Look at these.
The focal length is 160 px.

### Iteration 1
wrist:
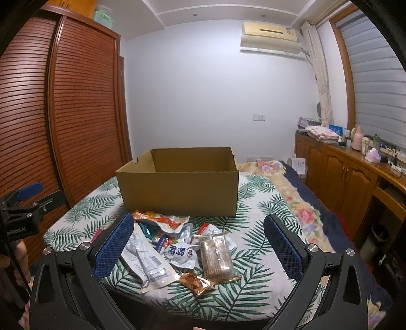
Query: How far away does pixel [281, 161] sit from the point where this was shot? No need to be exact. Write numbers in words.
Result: One hundred forty-six centimetres
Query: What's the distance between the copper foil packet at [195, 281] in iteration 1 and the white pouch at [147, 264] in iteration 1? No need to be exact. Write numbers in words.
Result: Nine centimetres
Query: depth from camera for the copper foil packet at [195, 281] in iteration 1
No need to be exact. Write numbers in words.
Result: Nineteen centimetres

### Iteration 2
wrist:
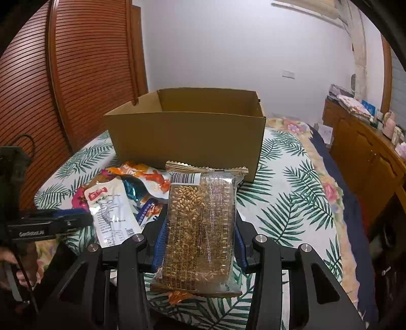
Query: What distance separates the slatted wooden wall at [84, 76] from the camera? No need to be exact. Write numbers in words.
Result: Sixty-two centimetres
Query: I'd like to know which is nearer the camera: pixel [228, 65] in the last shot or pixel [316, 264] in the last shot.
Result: Pixel [316, 264] in the last shot
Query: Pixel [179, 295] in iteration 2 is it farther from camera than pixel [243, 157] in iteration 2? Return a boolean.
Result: False

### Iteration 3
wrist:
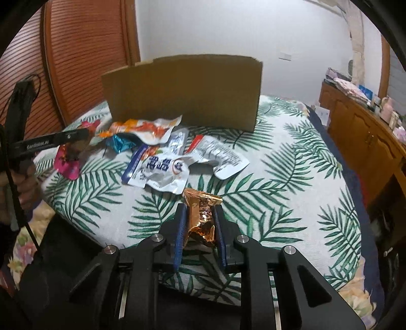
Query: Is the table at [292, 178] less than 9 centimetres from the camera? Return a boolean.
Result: False
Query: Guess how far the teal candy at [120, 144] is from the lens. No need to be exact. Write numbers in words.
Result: Twenty-three centimetres
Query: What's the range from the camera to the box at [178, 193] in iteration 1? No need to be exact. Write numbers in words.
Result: Thirty-six centimetres
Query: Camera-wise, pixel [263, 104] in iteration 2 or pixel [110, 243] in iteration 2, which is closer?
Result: Pixel [110, 243] in iteration 2

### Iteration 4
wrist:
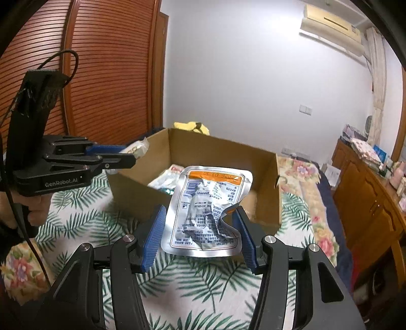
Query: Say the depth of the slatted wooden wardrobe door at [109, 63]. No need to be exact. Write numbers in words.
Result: Sixty-seven centimetres
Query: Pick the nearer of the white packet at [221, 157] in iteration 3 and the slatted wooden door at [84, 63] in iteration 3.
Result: The white packet
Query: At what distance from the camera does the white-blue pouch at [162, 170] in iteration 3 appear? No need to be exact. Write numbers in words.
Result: Seventeen centimetres
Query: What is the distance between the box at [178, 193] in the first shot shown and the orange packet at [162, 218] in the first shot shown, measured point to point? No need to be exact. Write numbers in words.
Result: Seven centimetres
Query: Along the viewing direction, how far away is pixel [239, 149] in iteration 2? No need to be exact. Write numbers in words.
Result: Twenty-four centimetres
